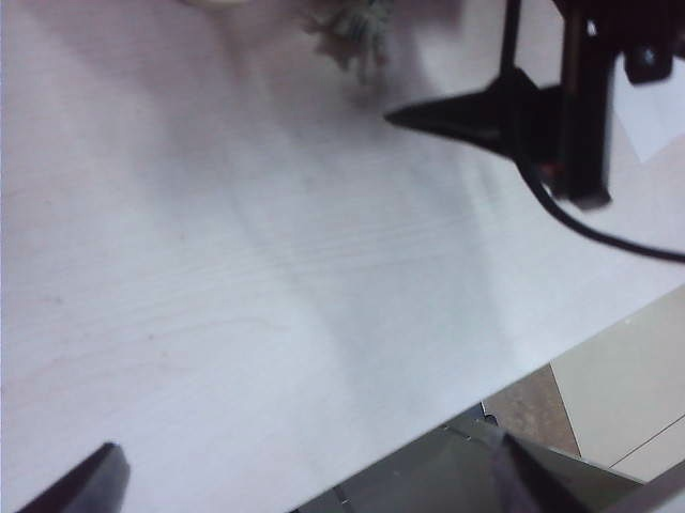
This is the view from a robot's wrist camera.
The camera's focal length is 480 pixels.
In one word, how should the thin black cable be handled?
Gently
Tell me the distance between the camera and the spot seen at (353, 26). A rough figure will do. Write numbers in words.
two hundred forty-two millimetres
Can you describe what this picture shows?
A pale surface seen at a tilt, with a black device and cable at the upper right, a blurry greenish-grey object near the top, and a floor visible past the edge.
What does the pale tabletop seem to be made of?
Wood or wood-look laminate
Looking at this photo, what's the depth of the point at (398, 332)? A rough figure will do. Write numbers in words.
two hundred fifty-two millimetres
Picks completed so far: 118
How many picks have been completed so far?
So far, 118 picks have been completed.
